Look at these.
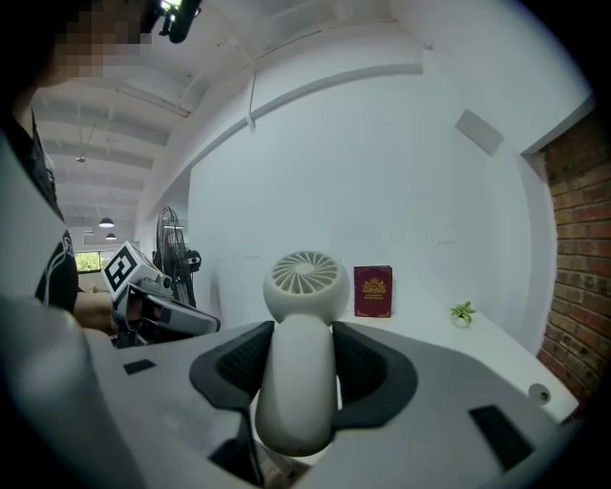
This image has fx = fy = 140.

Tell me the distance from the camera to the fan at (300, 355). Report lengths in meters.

about 0.072 m

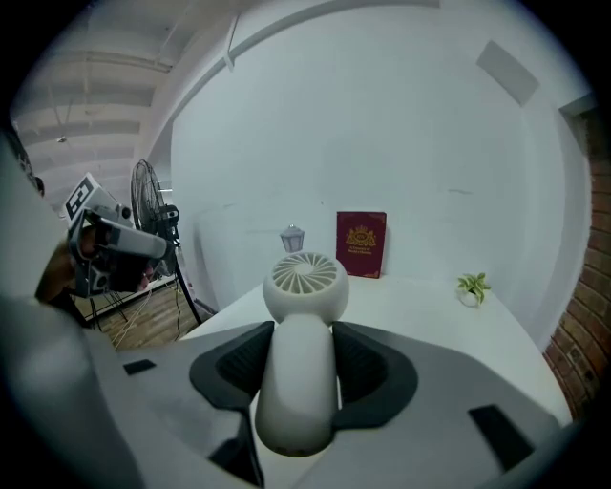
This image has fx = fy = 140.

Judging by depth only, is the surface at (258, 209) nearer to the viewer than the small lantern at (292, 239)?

no

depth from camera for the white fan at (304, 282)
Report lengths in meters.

about 0.110 m

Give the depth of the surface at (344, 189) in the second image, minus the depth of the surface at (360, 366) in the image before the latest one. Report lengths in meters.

0.400 m

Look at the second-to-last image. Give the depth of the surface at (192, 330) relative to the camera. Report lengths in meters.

about 0.144 m

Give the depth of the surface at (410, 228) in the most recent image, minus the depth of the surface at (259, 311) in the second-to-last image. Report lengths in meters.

-0.473 m

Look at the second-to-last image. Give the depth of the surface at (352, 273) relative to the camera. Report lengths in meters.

about 0.634 m

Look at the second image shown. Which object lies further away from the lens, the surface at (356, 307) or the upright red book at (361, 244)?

the upright red book at (361, 244)

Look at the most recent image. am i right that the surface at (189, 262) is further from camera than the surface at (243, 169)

yes

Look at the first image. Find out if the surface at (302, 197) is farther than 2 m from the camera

no

